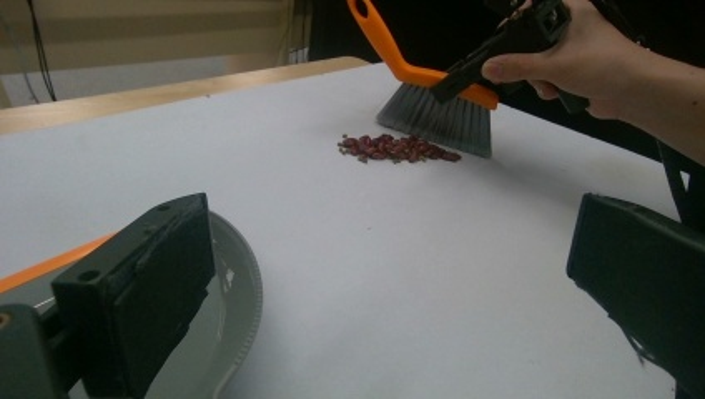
| depth difference (the brush bristles seen at [441, 120] farther than the beans seen at [396, 148]) | 6.2 centimetres. |
| the point at [654, 283] range from camera | 6.8 centimetres. |
| distant one of the point at [373, 263], the point at [205, 140] | The point at [205, 140]. |
